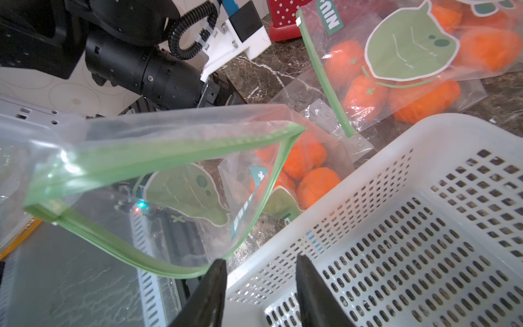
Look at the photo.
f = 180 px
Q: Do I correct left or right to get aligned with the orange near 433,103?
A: Right.
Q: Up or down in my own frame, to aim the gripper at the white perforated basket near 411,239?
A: Down.
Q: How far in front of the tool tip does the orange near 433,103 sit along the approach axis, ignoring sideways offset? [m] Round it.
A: 0.18 m.
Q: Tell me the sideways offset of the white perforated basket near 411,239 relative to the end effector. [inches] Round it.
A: 8 in right.
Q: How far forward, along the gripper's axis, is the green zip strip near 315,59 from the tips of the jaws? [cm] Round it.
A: 30 cm.
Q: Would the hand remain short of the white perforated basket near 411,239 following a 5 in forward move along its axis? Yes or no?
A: No.
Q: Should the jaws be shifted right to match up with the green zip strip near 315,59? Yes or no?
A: Yes.
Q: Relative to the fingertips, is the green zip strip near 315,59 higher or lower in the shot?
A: Higher.
